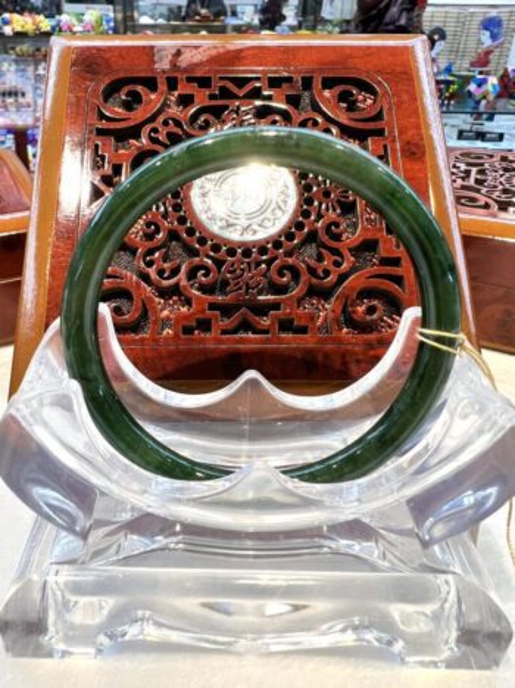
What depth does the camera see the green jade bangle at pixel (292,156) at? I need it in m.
0.184 meters, roughly.

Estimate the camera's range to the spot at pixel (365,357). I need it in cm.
Roughly 24.2 centimeters.

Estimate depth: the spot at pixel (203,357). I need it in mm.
Depth: 244 millimeters.

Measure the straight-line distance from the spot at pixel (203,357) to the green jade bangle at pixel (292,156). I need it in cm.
Around 7.3 centimeters.

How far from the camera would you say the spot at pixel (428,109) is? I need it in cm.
Looks like 25.6 centimeters.

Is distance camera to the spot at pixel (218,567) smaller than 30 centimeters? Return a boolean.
True

